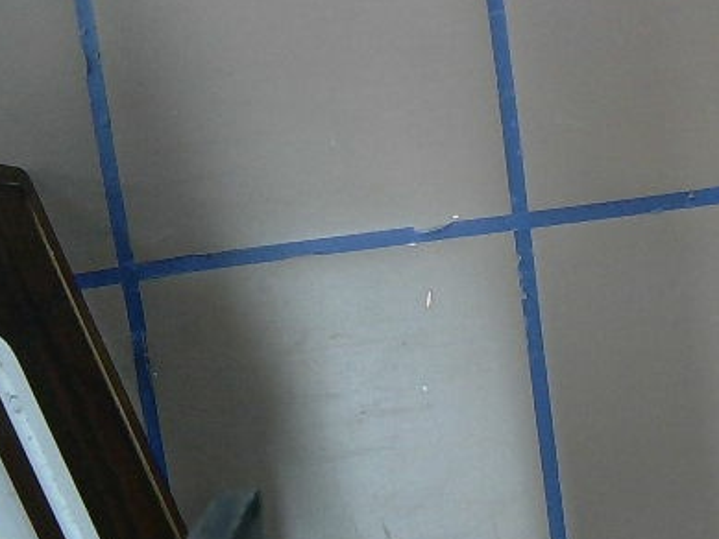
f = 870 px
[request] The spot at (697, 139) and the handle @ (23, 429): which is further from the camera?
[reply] The spot at (697, 139)
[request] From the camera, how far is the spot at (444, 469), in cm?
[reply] 51.7cm
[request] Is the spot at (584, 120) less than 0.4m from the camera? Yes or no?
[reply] No
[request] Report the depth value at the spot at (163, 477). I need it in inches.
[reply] 21.2in
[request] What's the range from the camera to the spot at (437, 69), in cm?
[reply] 49.9cm
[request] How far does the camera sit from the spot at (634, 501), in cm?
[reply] 50.2cm
